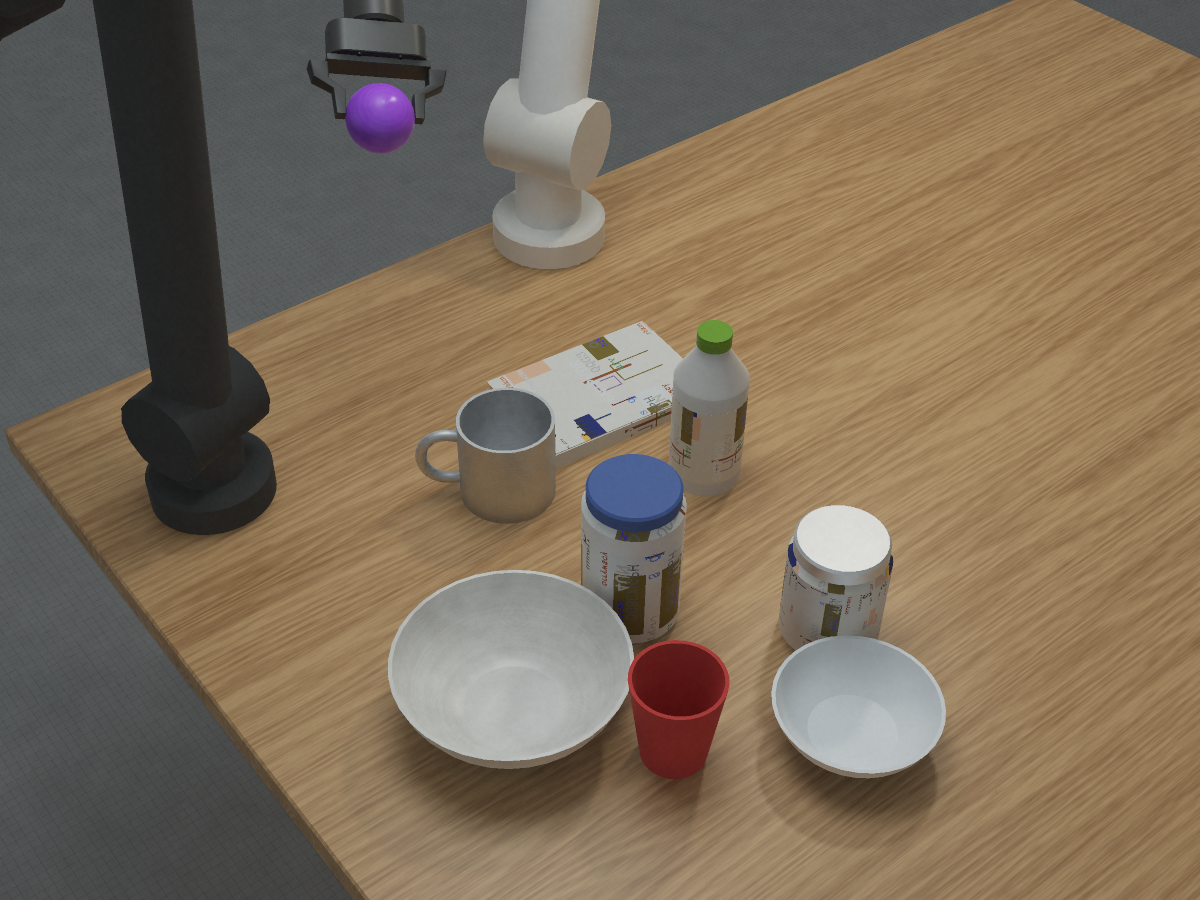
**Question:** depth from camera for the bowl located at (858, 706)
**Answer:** 120cm

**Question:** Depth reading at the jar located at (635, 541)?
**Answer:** 116cm

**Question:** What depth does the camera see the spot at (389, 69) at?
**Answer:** 129cm

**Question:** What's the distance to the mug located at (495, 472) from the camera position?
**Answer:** 130cm

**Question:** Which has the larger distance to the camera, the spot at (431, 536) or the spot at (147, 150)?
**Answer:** the spot at (431, 536)

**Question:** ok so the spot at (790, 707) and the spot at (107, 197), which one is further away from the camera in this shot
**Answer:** the spot at (107, 197)

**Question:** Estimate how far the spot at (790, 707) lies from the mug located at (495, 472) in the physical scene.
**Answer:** 32cm

